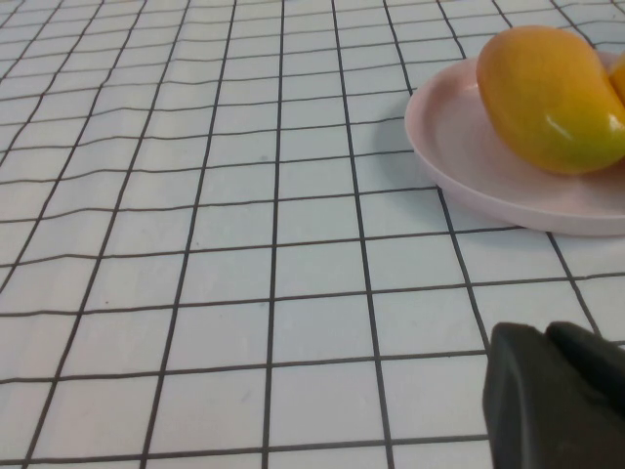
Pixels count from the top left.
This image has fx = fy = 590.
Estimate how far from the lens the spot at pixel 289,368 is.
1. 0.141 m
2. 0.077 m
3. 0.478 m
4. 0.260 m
4.
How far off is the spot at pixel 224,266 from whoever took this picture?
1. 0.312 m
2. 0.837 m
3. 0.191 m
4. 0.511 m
1.
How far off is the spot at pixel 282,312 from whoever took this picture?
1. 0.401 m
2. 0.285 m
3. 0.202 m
2.
